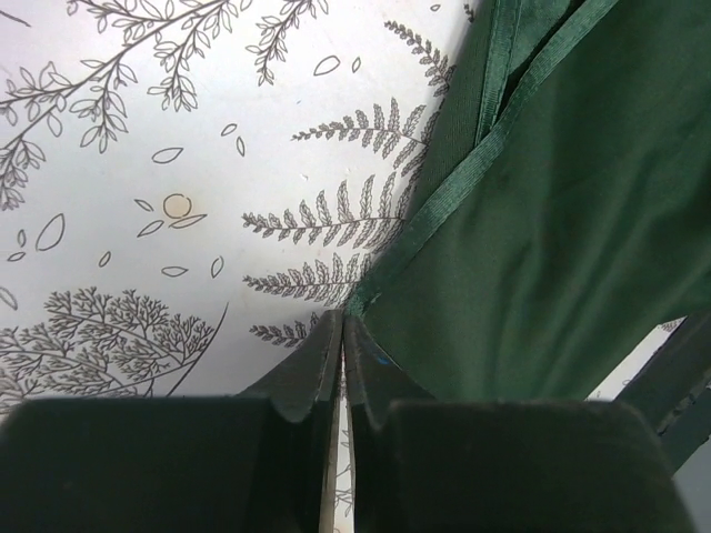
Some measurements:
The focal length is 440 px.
Depth comparison of the surface at column 404, row 327 and the surface at column 30, row 354: the farther is the surface at column 404, row 327.
Measured in 3D, the distance from the surface at column 30, row 354 to the surface at column 448, row 144 is 13.9 centimeters.
Of the surface at column 448, row 144 and the surface at column 218, row 17, the more distant from the viewpoint is the surface at column 448, row 144.
The scene depth at the surface at column 579, row 255 is 16.3 centimeters.
Of the two, the surface at column 373, row 61 and the surface at column 507, row 382, the farther is the surface at column 507, row 382.
The Euclidean distance from the surface at column 373, row 61 to the surface at column 507, row 382 measures 13.1 centimeters.
